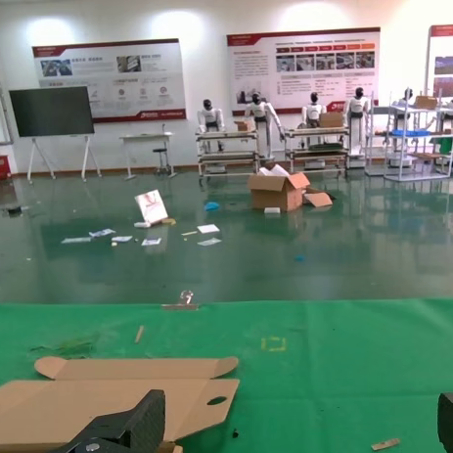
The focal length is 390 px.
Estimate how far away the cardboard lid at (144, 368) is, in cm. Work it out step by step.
Physical span ≈ 29.8 cm
Edges: (35, 368), (233, 369)
Apparent span = √((233 - 35)² + (369 - 368)²) = 198 px
Depth = focal length · physical span / apparent span = 390 · 29.8 / 198 = 58.7 cm
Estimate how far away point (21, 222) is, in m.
4.416
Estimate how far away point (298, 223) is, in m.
4.230
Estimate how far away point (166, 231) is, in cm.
408.2
